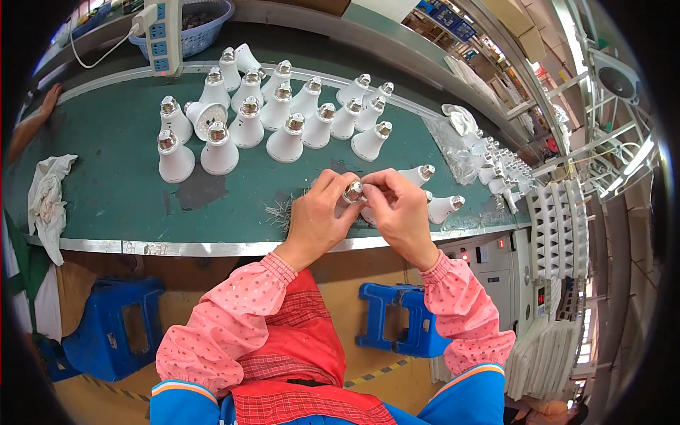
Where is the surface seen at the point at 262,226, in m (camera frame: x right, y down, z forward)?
(-0.112, 0.015, 0.321)

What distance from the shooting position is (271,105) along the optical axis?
34.2 centimetres

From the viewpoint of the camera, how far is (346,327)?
113.2 cm

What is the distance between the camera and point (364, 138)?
433 mm

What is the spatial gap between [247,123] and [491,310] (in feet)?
1.646

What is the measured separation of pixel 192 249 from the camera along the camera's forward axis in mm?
268

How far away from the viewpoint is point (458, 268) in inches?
10.81

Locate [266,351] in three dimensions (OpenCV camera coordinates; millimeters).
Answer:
(-120, 234, 311)

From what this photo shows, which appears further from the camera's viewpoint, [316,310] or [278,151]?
[316,310]

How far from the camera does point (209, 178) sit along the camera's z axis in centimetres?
30.4

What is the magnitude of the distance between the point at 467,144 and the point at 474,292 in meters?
0.627

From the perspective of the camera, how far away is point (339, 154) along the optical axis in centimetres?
41.9

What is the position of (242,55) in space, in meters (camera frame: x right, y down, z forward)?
(-0.191, -0.328, 0.324)

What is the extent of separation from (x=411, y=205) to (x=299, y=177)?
8.02 inches

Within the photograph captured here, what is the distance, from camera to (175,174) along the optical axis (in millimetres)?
261

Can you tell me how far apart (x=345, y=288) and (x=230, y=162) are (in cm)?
112.4

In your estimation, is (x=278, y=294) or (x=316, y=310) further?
(x=316, y=310)

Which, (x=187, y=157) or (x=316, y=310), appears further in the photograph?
(x=316, y=310)

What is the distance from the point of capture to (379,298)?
1.039 metres

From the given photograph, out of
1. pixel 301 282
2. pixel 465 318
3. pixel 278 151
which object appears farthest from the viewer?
pixel 301 282

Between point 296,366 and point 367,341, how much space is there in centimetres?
85.7

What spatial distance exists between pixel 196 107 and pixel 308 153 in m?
0.232

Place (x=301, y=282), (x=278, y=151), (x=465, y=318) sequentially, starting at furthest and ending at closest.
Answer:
(x=301, y=282) > (x=278, y=151) > (x=465, y=318)
